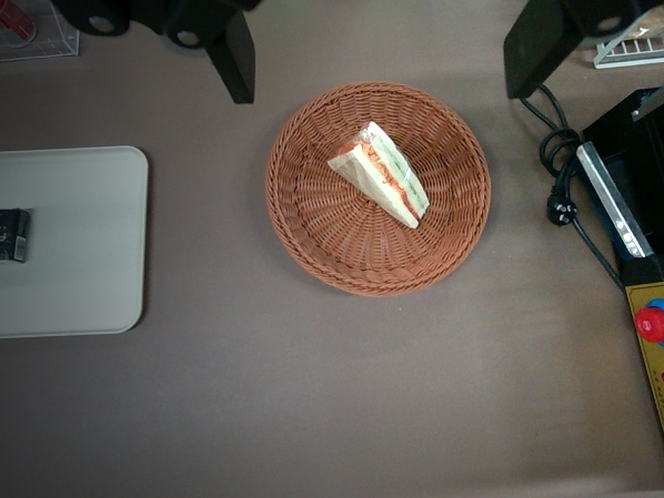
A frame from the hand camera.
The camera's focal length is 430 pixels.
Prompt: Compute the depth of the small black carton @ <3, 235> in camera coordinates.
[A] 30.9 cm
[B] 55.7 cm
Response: [B]

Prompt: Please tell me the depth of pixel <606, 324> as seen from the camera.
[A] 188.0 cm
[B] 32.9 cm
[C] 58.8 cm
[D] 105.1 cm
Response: [C]

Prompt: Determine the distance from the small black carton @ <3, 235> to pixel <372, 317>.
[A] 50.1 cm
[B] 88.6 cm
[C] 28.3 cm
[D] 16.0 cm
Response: [A]

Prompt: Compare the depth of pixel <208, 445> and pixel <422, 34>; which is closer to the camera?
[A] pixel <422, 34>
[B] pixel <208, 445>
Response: [B]

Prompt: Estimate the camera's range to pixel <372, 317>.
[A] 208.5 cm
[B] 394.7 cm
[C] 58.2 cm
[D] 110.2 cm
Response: [C]

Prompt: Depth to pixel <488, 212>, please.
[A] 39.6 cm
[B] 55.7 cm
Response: [B]

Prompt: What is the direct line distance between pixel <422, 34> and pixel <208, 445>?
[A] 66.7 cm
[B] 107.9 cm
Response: [A]

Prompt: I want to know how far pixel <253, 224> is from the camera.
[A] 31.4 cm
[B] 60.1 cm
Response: [B]

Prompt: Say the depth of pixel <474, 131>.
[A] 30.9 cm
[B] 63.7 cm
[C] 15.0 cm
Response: [B]

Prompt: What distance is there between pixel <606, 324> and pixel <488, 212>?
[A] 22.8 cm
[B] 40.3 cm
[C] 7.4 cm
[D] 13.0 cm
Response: [A]

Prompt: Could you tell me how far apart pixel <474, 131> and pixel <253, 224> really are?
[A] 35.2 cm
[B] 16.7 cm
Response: [A]

